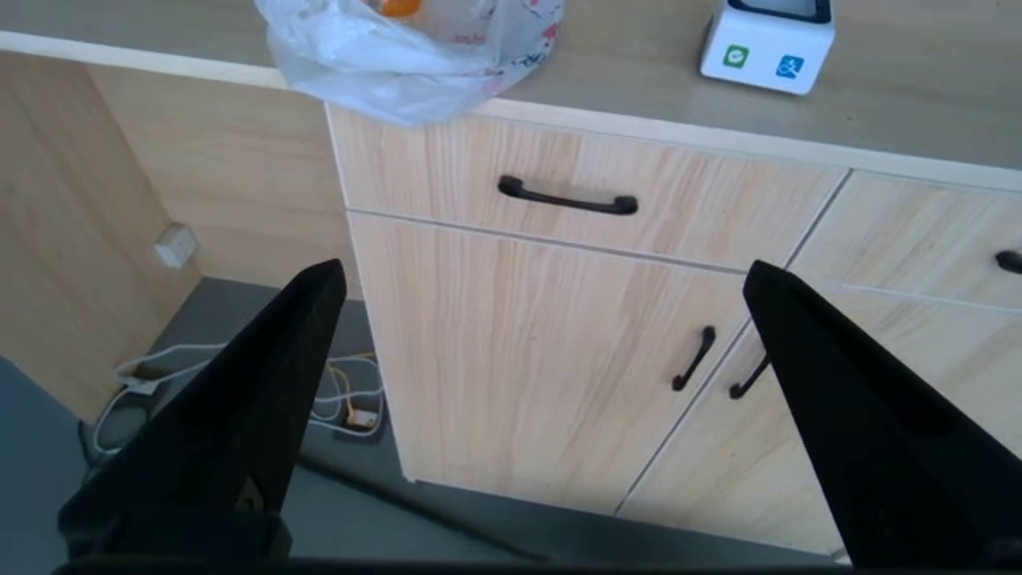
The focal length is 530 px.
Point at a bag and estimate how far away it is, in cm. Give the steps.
Pixel: (412, 69)
Opposite edges: (277, 63), (542, 63)
Apparent size = 542 - 277 = 265 px
True size ≈ 19.8 cm
Distance from the camera = focal length * true size / apparent size = 530 * 19.8 / 265 = 39.6 cm
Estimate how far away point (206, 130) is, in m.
1.062
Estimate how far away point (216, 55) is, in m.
0.441
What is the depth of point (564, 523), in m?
1.094
